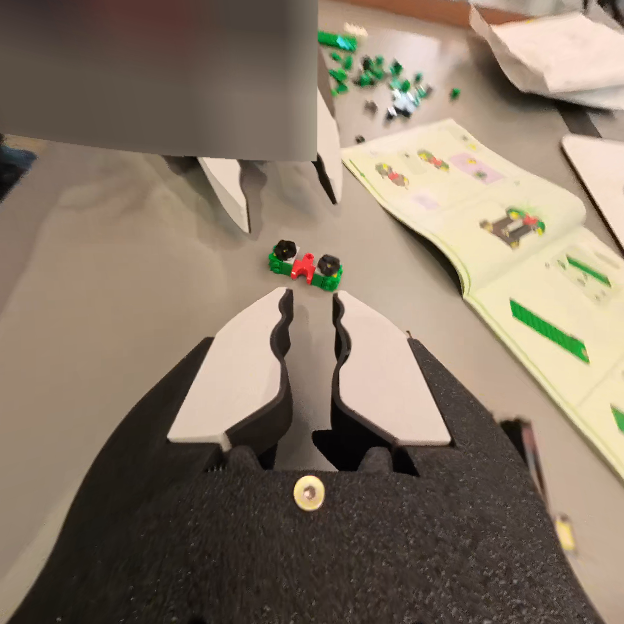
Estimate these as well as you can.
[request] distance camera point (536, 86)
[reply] 33.9 centimeters from the camera.
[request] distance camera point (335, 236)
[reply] 22.6 centimeters from the camera.
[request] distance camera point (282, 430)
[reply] 7.7 centimeters from the camera.
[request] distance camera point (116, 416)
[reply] 14.9 centimeters from the camera.
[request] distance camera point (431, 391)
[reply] 7.5 centimeters from the camera.
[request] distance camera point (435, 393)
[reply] 7.4 centimeters from the camera.
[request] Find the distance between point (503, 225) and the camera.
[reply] Somewhere near 23.3 centimeters.
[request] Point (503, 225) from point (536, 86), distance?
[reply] Roughly 26.8 centimeters.
